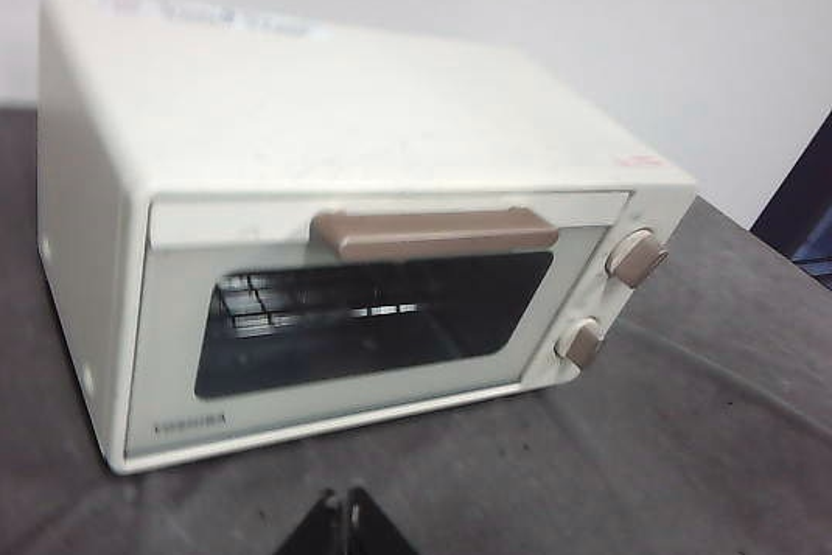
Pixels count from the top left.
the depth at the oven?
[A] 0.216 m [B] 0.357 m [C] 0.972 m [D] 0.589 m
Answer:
B
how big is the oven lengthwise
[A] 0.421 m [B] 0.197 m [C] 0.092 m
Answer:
A
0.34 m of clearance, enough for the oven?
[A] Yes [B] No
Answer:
A
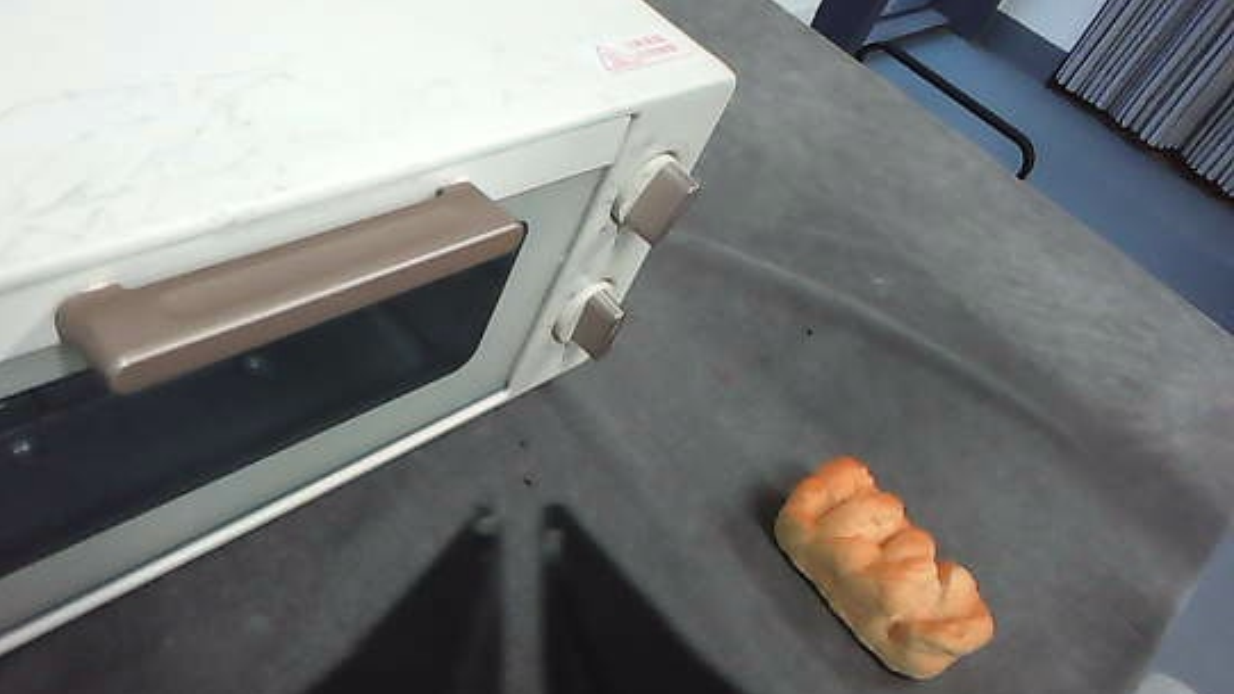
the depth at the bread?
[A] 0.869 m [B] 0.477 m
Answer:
B
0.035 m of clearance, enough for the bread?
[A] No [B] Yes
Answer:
A
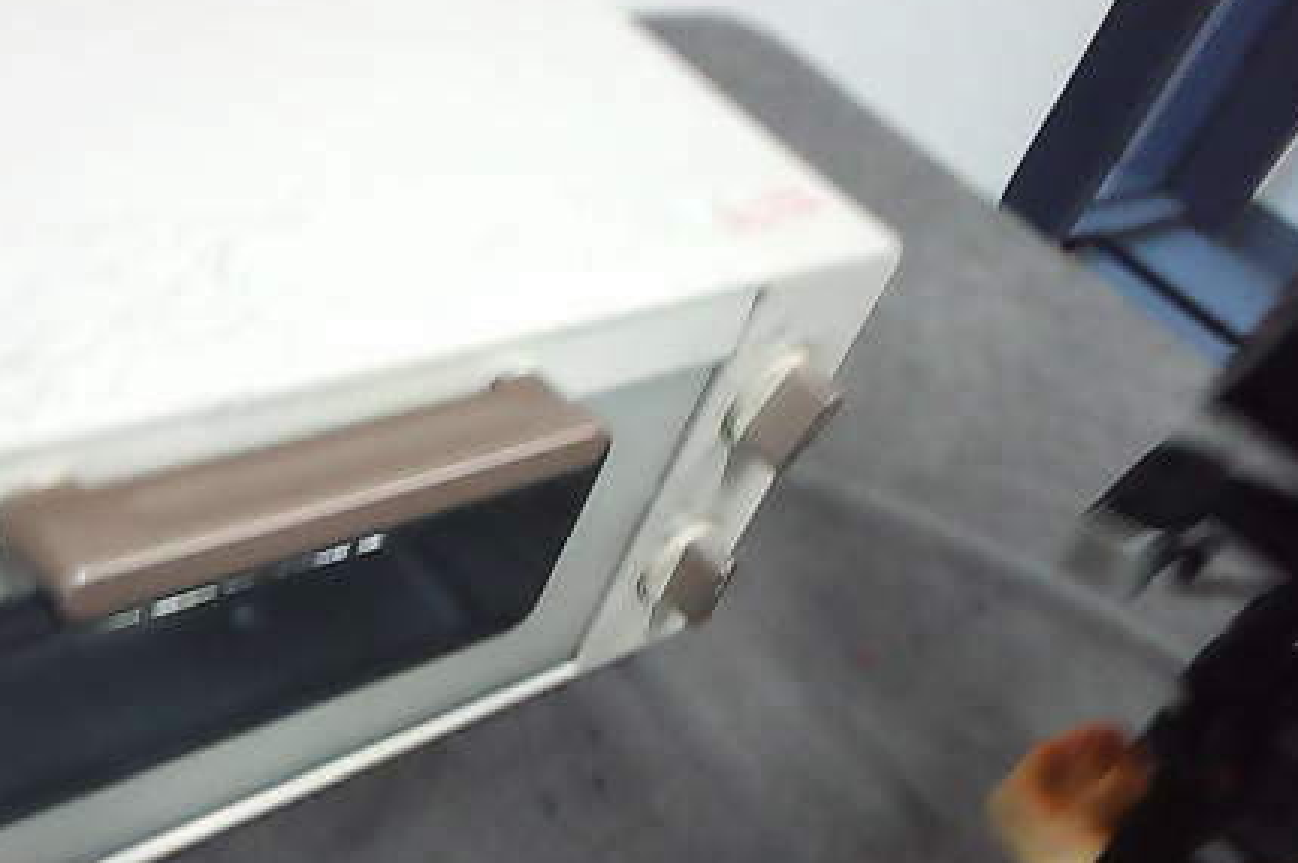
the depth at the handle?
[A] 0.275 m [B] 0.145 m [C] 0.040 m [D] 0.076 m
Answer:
A
